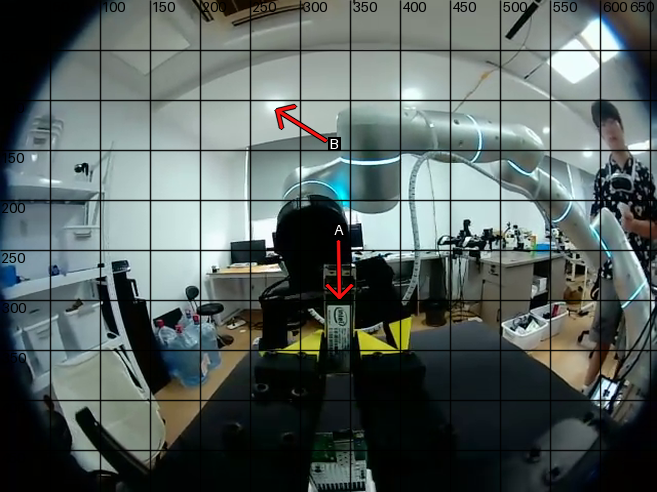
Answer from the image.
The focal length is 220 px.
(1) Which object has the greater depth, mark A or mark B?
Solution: mark B
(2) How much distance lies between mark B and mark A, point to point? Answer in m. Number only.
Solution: 2.62
